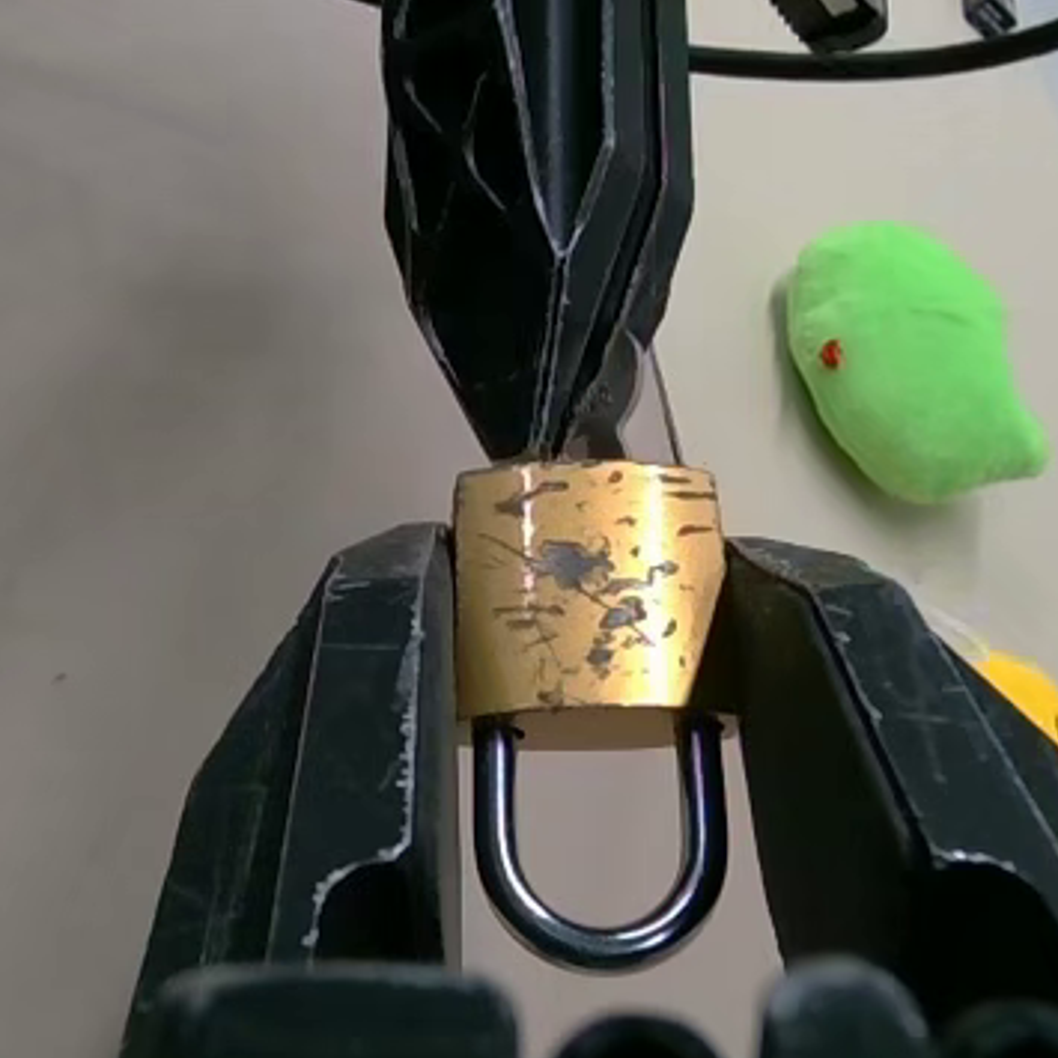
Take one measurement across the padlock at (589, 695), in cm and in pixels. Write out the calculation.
Physical size: about 3.9 cm
Opposite edges: (587, 462), (592, 969)
Size in pixels = sqrt((592 - 587)^2 + (969 - 462)^2) = 507 px
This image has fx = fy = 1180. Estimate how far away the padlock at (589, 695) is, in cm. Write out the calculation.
Depth = focal length * physical size / size in pixels = 1180 * 3.9 / 507 = 9.1 cm
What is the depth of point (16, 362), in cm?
21.9
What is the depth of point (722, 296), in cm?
36.1
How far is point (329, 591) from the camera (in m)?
0.09
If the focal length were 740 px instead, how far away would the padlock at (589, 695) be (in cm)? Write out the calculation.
Depth = focal length * physical size / size in pixels = 740 * 3.9 / 507 = 5.7 cm
